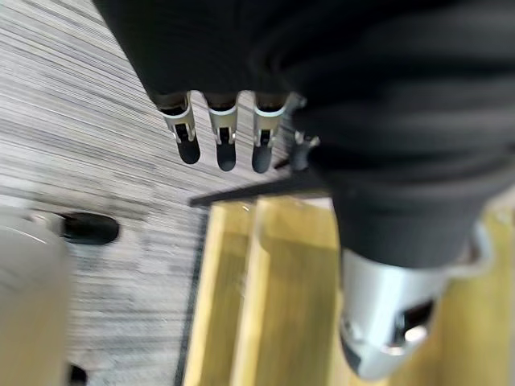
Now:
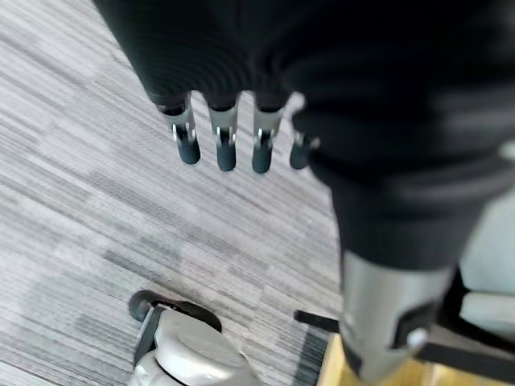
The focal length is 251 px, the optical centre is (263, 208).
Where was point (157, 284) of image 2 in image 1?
[37, 201]
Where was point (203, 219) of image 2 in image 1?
[67, 128]
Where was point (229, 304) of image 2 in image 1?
[124, 206]
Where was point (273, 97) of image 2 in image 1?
on the gripper
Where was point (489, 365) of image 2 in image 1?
[277, 187]
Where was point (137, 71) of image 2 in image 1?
on the gripper
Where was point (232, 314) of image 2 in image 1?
[128, 213]
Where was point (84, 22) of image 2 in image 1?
out of view
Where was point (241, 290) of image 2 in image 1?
[131, 191]
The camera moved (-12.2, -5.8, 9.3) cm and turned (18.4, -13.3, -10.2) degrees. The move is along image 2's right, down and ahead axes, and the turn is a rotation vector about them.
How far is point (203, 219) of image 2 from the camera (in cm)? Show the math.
Same point in image 1: (67, 128)
Lens distortion: small
Corrected for the turn = (67, 128) rotated by (-18.4, 13.3, 10.2) degrees = (163, 193)
Shift in x = 163 − 203 = -40 px
Pixels from centre = 163 − 263 = -100 px
Depth = (focal length × move right − pixels from centre × move ahead) ÷ shift = (251 × (-12.2) − (-100) × 9.3) ÷ (-40) = (-3062.2 − (-930)) ÷ (-40) = -2132.2 ÷ (-40) = 53.3 cm
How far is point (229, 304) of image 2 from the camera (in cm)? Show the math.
Same point in image 1: (124, 206)
Lens distortion: small
Corrected for the turn = (124, 206) rotated by (-18.4, 13.3, 10.2) degrees = (185, 267)
Shift in x = 185 − 229 = -44 px
Pixels from centre = 185 − 263 = -78 px
Depth = (focal length × move right − pixels from centre × move ahead) ÷ shift = (251 × (-12.2) − (-78) × 9.3) ÷ (-44) = (-3062.2 − (-725.4)) ÷ (-44) = -2336.8 ÷ (-44) = 53.1 cm
